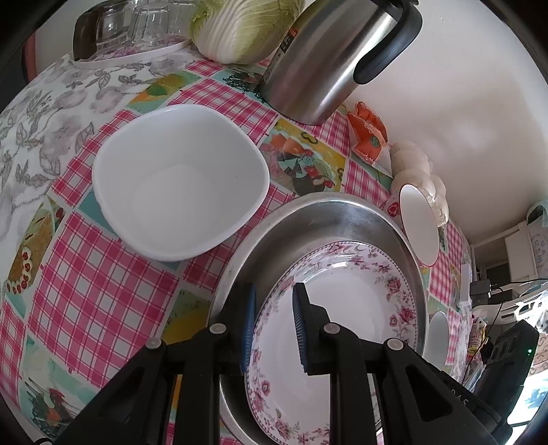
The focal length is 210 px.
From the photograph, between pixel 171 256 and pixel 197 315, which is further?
pixel 197 315

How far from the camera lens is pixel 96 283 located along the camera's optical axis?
4.71 inches

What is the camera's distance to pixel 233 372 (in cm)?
6.6

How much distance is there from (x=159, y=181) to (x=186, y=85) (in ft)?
0.53

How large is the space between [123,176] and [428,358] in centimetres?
42.3

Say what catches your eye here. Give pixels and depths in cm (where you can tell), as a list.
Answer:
- cabbage (239, 27)
- wide steel basin (325, 219): 16.5 cm
- orange packet (368, 136): 27.3 cm
- steel thermos jug (336, 61): 18.1 cm
- square white bowl (178, 181): 17.1 cm

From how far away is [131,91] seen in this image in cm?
17.5

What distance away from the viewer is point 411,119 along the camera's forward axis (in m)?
0.35

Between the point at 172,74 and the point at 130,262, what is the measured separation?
262mm

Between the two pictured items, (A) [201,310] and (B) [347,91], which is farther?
(B) [347,91]

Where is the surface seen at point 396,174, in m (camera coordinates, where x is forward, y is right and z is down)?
(0.300, 0.207, -0.102)

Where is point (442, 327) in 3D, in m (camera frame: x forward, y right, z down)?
(0.219, 0.257, 0.141)

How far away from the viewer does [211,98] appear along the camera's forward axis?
0.718ft

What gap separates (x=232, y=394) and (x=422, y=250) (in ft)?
0.90

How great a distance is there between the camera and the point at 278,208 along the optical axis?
0.448ft

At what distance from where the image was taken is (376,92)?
0.33 m

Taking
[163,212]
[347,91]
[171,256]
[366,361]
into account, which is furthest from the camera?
[347,91]

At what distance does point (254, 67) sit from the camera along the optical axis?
0.29 metres
